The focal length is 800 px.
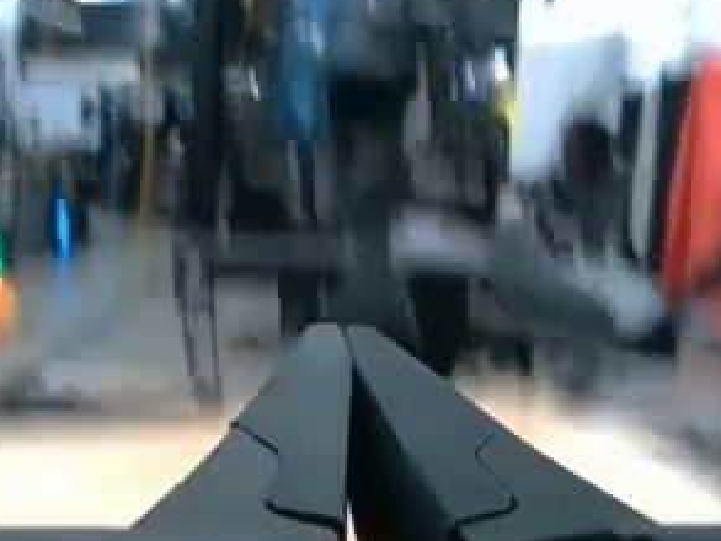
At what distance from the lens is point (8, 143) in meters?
4.793

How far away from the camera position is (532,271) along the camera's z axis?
1330 millimetres

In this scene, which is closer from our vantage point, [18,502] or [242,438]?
[242,438]

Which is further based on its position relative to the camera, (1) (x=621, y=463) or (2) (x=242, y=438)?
(1) (x=621, y=463)

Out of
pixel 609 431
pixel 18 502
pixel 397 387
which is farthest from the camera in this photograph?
pixel 609 431

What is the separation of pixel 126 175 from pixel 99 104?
491mm

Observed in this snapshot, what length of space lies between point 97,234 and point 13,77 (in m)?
1.125

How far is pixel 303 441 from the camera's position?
0.238 ft

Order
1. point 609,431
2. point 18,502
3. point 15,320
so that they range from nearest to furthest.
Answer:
point 18,502 → point 609,431 → point 15,320

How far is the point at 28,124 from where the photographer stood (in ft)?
15.813

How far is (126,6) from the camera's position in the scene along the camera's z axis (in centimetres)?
483.1

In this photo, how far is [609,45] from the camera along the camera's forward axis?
454.6 centimetres

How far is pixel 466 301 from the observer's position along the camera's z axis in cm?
119.5

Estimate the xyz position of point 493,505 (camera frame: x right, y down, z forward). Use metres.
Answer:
(0.010, 0.018, 0.064)

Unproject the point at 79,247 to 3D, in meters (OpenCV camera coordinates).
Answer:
(-1.855, -0.152, 5.073)

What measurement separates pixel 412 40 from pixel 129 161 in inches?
189.57

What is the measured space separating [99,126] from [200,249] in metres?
4.090

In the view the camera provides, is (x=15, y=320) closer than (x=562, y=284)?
No

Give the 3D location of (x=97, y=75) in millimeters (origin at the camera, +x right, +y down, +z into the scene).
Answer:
(-1690, -1252, 4895)

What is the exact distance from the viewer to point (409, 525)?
75 mm

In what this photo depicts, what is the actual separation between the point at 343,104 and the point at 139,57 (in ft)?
15.703

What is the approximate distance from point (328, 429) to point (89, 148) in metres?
5.267

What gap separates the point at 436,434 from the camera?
0.248 ft
